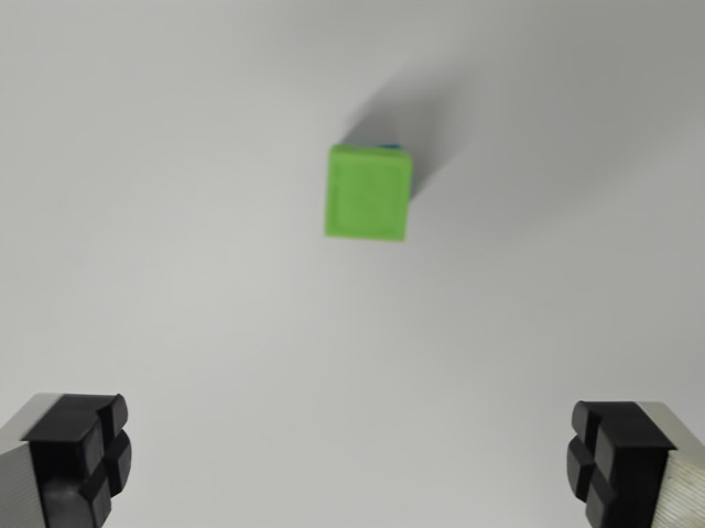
the point at (223,503) vs the point at (541,18) nearer camera	the point at (541,18)
the point at (214,175) distance from viewpoint	46 cm
the point at (30,355) observed depth	51 cm
further back: the point at (160,476) or the point at (616,174)	the point at (160,476)
depth at the point at (255,226)	47 cm
